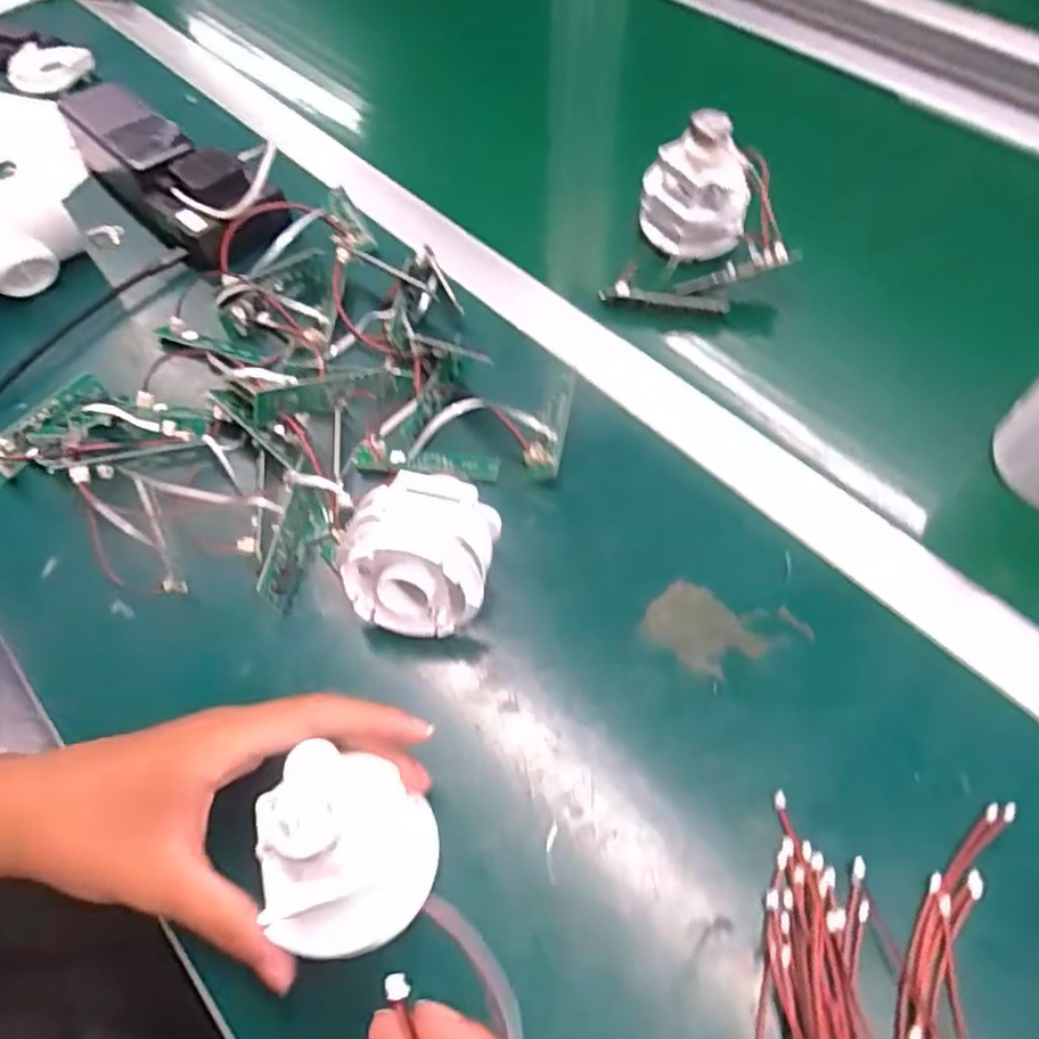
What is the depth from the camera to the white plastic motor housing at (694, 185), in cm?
47.1
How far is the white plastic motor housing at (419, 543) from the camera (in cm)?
35.6
